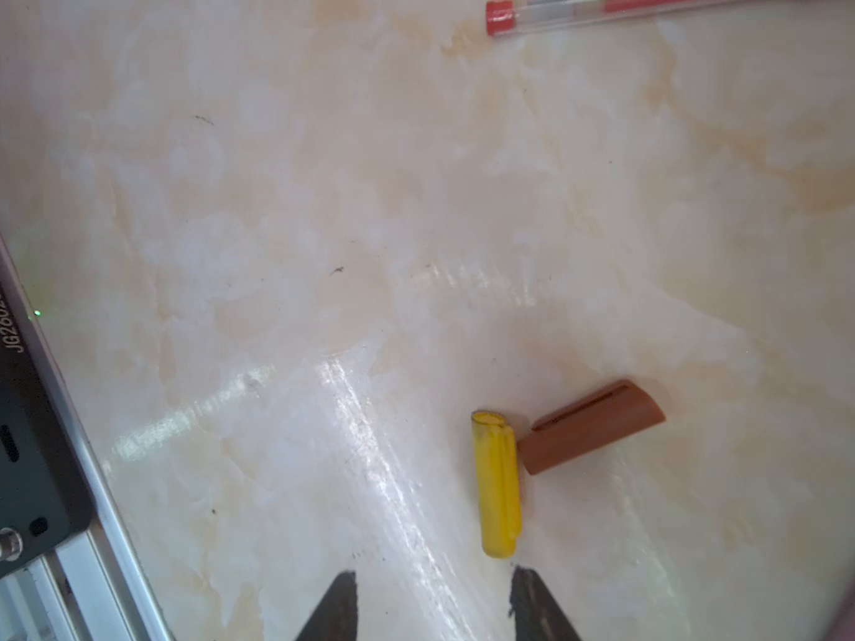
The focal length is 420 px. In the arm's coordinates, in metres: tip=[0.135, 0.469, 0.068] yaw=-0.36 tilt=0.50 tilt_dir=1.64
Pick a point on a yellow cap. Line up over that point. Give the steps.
Yellow cap: pixel (500, 483)
Spot straight below the gripper: (462, 509)
Gap right in the image ≈ 0.013 m
Gap up in the image ≈ 0.013 m
Image right, in the arm's axes = (cos(yaw), sin(yaw)) = (cos(-0.36), sin(-0.36)) = (0.936, -0.352)
Image up, in the arm's axes = (-sin(yaw), cos(yaw)) = (0.352, 0.936)
Move = gap right · image right + gap up · image up = 0.013 · (0.936, -0.352) + 0.013 · (0.352, 0.936) = (0.017, 0.008) m
New position = tip + move = (0.135, 0.469) + (0.017, 0.008) = (0.152, 0.477) m
Length of the move = √(0.017² + 0.008²) = 0.019 m
Lined up to begin with (within 0.02 m)? 0.019 < 0.02, so yes
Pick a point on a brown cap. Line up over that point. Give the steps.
Brown cap: pixel (591, 430)
Spot straight below the gripper: (462, 509)
Gap right in the image ≈ 0.041 m
Gap up in the image ≈ 0.028 m
Image right, in the arm's axes = (cos(yaw), sin(yaw)) = (cos(-0.36), sin(-0.36)) = (0.936, -0.352)
Image up, in the arm's axes = (-sin(yaw), cos(yaw)) = (0.352, 0.936)
Move = gap right · image right + gap up · image up = 0.041 · (0.936, -0.352) + 0.028 · (0.352, 0.936) = (0.048, 0.012) m
New position = tip + move = (0.135, 0.469) + (0.048, 0.012) = (0.183, 0.481) m
Length of the move = √(0.048² + 0.012²) = 0.049 m
Lined up to begin with (within 0.02 m)? 0.049 ≥ 0.02, so no
